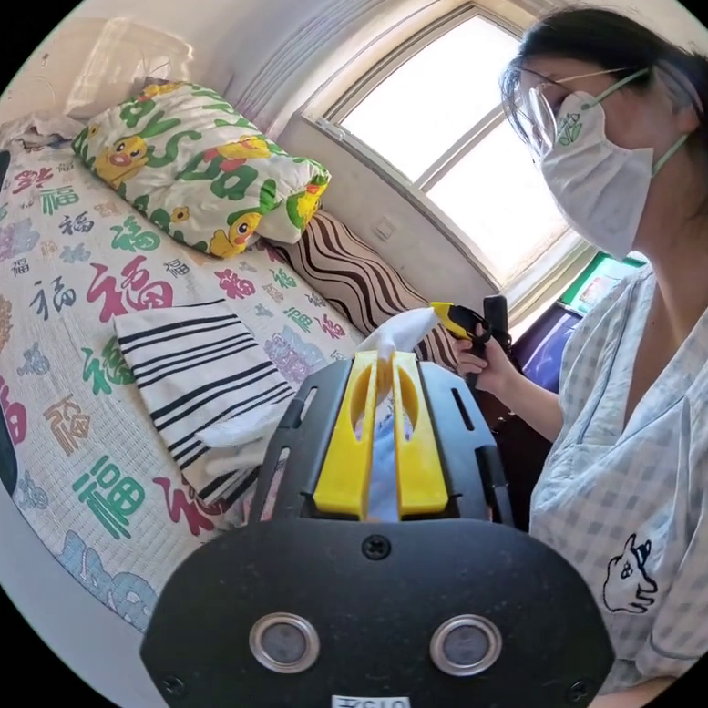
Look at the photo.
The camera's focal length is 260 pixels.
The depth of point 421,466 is 0.07 meters.
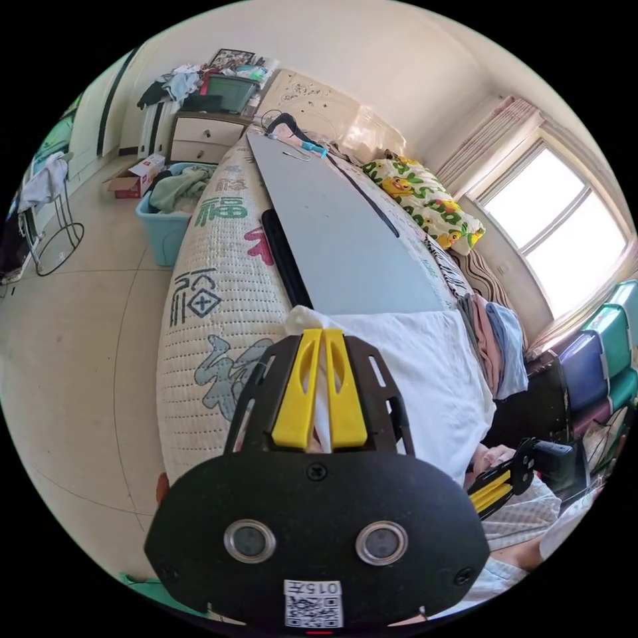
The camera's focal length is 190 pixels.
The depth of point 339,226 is 0.42 meters.
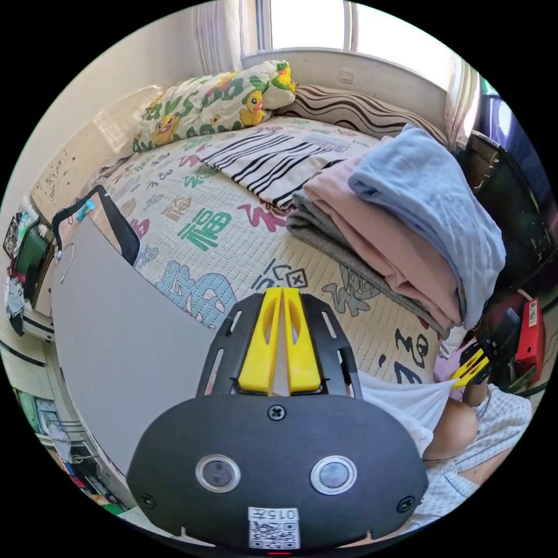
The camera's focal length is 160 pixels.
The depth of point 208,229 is 0.31 meters.
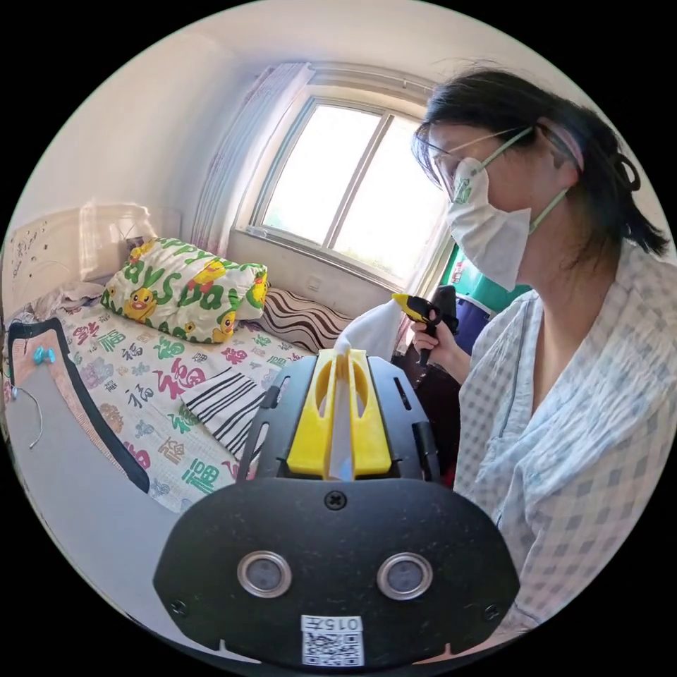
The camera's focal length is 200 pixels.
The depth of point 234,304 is 1.02 meters.
